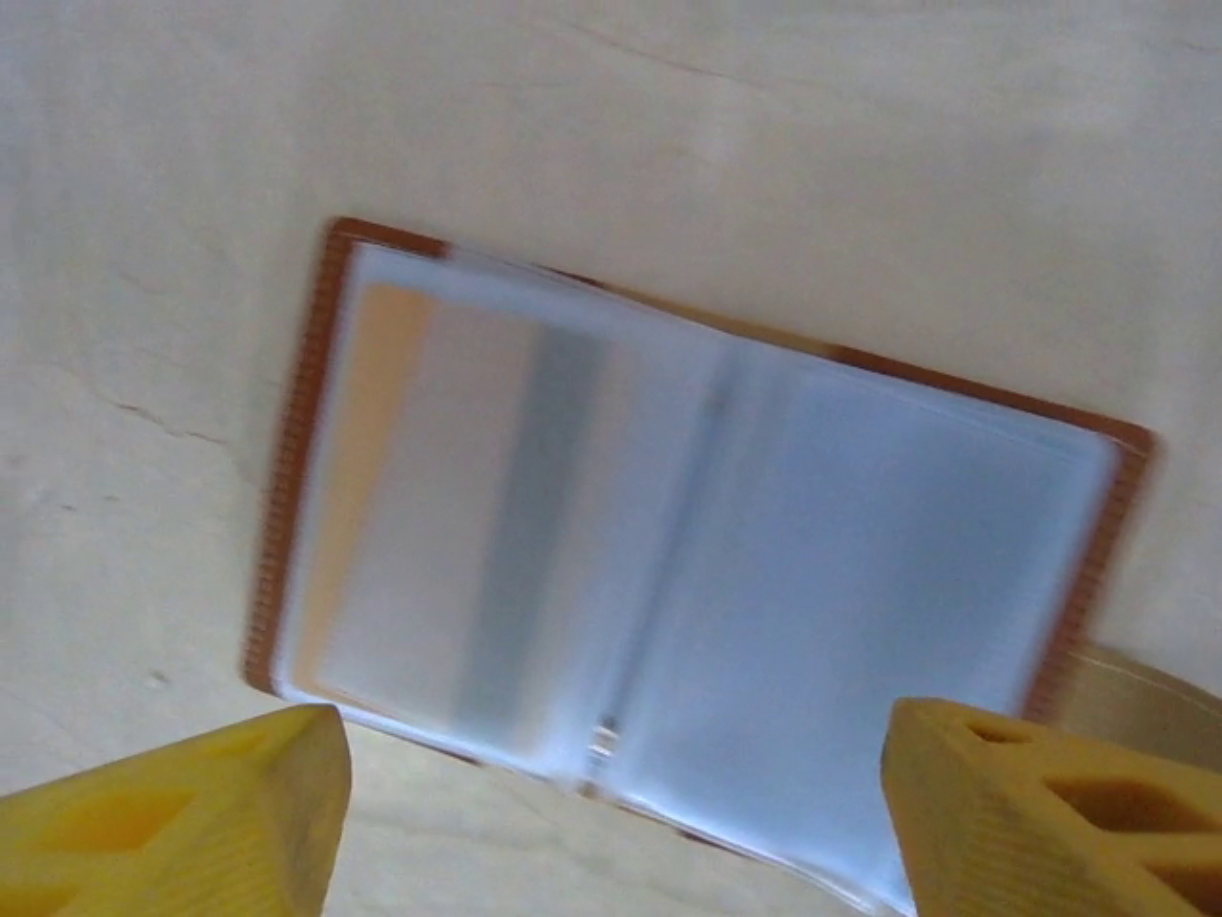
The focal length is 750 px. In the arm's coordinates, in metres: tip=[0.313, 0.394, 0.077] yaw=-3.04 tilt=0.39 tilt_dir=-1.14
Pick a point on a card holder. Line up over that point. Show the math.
Card holder: pixel (688, 612)
Spot straight below the gripper: (648, 618)
Offset right in the image ~ 0.007 m
Offset up in the image ~ 0.001 m
Image right, in the arm's axes = (cos(yaw), sin(yaw)) = (cos(-3.04), sin(-3.04)) = (-0.995, -0.101)
Image up, in the arm's axes = (-sin(yaw), cos(yaw)) = (0.101, -0.995)
Move = offset right * image right + offset up * image up = 0.007 * (-0.995, -0.101) + 0.001 * (0.101, -0.995) = (-0.007, -0.002) m
New position = tip + move = (0.313, 0.394) + (-0.007, -0.002) = (0.306, 0.392) m
Distance to move = sqrt((-0.007)**2 + (-0.002)**2) = 0.007 m
Already lined up (within 0.02 m)? 0.007 < 0.02, so yes
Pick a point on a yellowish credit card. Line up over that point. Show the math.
Yellowish credit card: pixel (375, 480)
Spot straight below the gripper: (648, 618)
Offset right in the image ~ -0.057 m
Offset up in the image ~ 0.026 m
Image right, in the arm's axes = (cos(yaw), sin(yaw)) = (cos(-3.04), sin(-3.04)) = (-0.995, -0.101)
Image up, in the arm's axes = (-sin(yaw), cos(yaw)) = (0.101, -0.995)
Move = offset right * image right + offset up * image up = -0.057 * (-0.995, -0.101) + 0.026 * (0.101, -0.995) = (0.059, -0.020) m
New position = tip + move = (0.313, 0.394) + (0.059, -0.020) = (0.372, 0.374) m
Distance to move = sqrt(0.059**2 + (-0.020)**2) = 0.062 m
Already lined up (within 0.02 m)? 0.062 >= 0.02, so no
